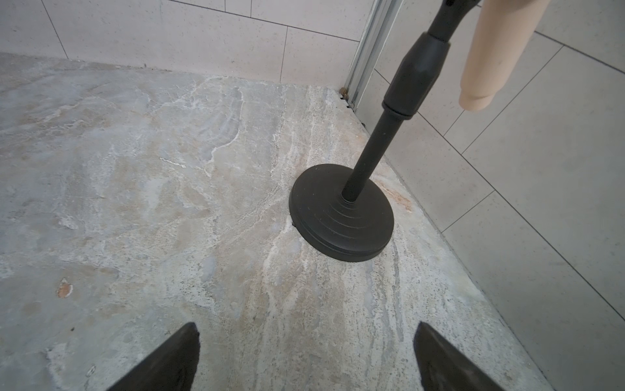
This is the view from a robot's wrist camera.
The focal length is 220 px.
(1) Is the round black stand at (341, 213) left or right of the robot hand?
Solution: right
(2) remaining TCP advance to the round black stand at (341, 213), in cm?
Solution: 13.9 centimeters
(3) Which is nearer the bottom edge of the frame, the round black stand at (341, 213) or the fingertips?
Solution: the fingertips
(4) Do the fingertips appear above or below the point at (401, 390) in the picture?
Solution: above
